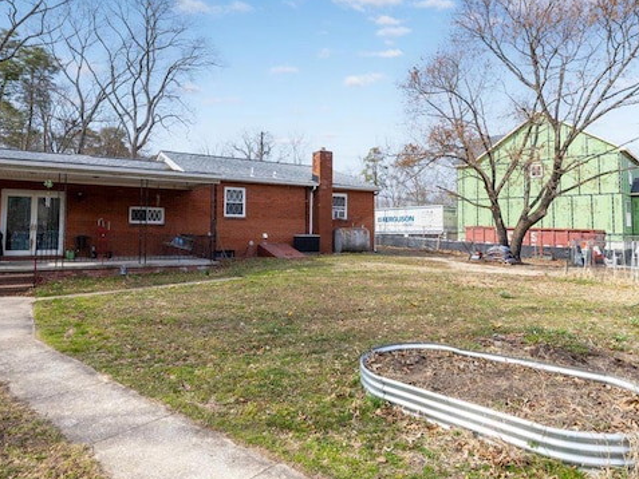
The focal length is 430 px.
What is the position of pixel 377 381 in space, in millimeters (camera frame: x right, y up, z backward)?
(521, -1291, -4069)

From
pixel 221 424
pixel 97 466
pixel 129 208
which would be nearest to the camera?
pixel 97 466

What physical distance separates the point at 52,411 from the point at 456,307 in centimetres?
680

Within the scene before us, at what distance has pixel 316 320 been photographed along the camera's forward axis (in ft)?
24.0

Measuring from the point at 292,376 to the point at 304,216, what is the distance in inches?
607

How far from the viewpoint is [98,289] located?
422 inches

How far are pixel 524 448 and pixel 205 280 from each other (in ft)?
33.1

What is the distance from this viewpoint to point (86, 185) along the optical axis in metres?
14.6

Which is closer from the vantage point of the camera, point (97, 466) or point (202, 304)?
point (97, 466)

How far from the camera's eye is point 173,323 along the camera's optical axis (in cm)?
709

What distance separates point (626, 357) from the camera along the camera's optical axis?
17.7 ft

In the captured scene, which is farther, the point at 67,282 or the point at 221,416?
the point at 67,282

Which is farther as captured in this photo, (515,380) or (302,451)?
(515,380)

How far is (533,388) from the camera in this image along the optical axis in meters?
4.00

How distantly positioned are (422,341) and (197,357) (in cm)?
285

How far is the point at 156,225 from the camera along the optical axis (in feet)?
53.3

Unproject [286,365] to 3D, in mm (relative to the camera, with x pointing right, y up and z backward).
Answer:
(-385, -1427, -5031)

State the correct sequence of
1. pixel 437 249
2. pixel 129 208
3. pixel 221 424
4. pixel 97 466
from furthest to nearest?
pixel 437 249
pixel 129 208
pixel 221 424
pixel 97 466

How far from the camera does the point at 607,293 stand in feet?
35.3

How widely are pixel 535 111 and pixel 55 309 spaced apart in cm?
1978

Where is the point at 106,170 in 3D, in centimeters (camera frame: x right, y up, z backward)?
(-604, 197, -1203)

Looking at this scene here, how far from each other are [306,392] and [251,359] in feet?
3.99

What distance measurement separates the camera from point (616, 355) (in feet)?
18.0
